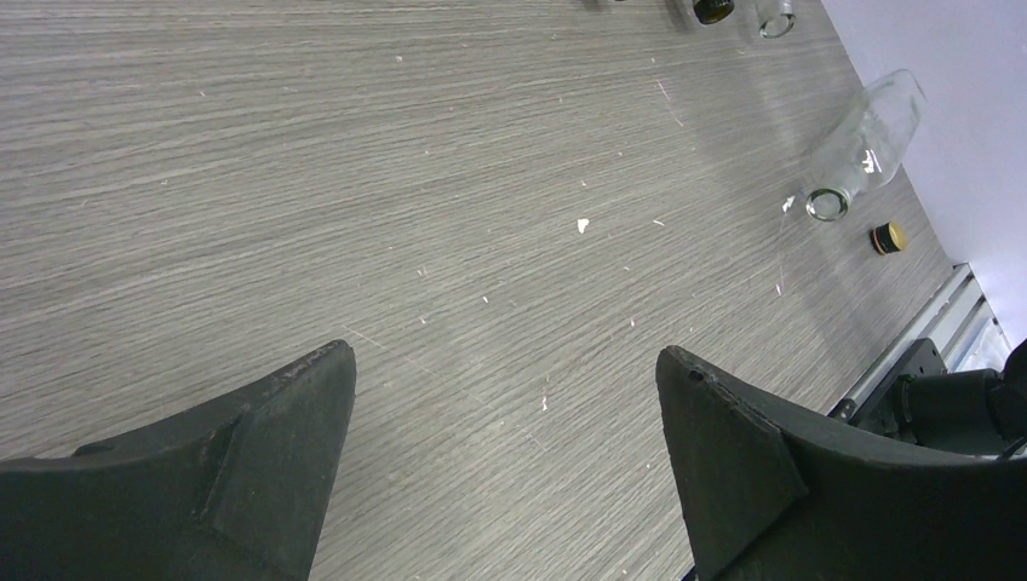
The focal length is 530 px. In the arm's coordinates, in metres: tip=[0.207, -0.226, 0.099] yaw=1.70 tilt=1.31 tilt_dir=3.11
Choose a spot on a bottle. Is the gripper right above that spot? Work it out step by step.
Bottle: at (858, 154)
Going straight down, the gripper lands at: (399, 404)
Gap right in the image ≈ 0.348 m
Gap up in the image ≈ 0.227 m
Image right, in the arm's axes = (cos(yaw), sin(yaw)) = (cos(1.70), sin(1.70)) = (-0.129, 0.992)
Image up, in the arm's axes = (-sin(yaw), cos(yaw)) = (-0.992, -0.129)
Move = gap right · image right + gap up · image up = 0.348 · (-0.129, 0.992) + 0.227 · (-0.992, -0.129) = (-0.270, 0.316) m
Target = tip + move = (0.207, -0.226) + (-0.270, 0.316) = (-0.063, 0.090) m
Distance to move = √((-0.270)² + 0.316²) = 0.416 m
Lined up (within 0.02 m)? 0.416 ≥ 0.02, so no
